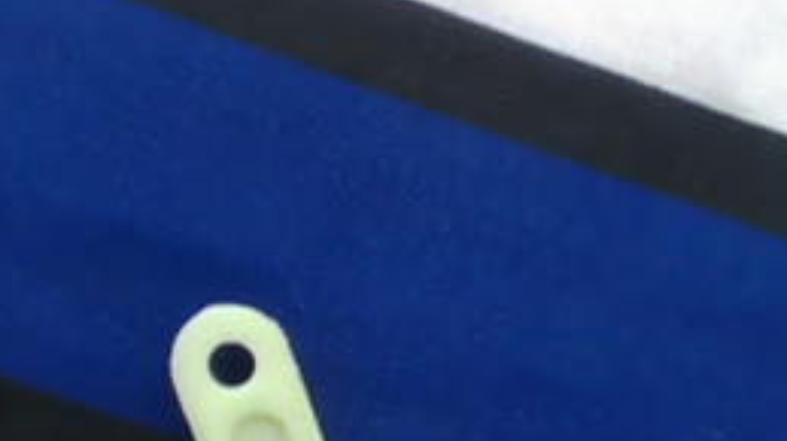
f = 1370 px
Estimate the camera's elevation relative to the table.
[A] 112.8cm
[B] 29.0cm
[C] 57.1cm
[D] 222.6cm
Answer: B
